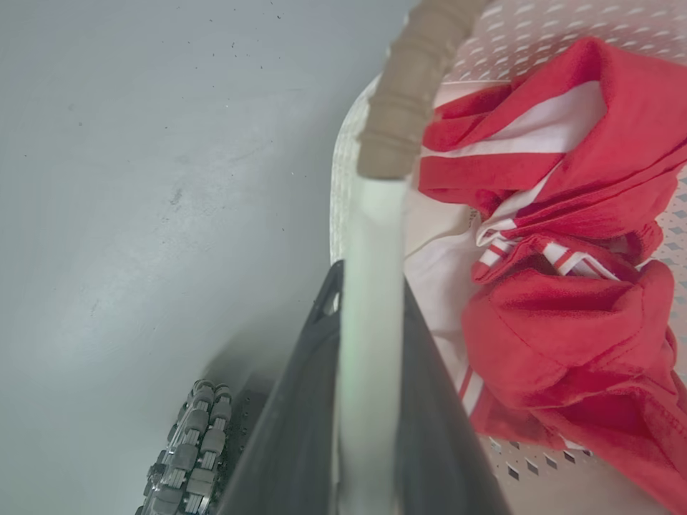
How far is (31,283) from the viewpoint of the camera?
429 mm

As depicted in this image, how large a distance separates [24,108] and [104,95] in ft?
0.271

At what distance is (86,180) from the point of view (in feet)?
1.333

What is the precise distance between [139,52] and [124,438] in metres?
0.433

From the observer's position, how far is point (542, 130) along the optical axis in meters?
0.184

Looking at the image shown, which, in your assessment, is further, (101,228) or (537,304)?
(101,228)

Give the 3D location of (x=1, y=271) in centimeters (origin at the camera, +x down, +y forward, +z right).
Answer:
(1.6, 42.2, -39.3)

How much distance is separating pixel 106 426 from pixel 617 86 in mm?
567

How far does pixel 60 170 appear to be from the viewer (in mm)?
400

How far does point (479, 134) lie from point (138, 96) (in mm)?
367

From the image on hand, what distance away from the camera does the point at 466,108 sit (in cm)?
22.5

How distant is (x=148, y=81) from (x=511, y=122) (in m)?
0.376

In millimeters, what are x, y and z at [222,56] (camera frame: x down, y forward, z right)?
(-217, 380, -129)

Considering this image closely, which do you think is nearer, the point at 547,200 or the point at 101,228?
the point at 547,200

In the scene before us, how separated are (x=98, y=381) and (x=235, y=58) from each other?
1.343 ft

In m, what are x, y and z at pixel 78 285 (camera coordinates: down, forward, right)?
(0.033, 0.435, -0.311)

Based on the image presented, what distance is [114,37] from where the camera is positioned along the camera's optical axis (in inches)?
14.49

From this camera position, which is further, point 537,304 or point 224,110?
point 224,110

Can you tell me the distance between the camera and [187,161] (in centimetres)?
40.4

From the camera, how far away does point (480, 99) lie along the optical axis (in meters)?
0.221

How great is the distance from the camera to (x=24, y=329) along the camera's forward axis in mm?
440
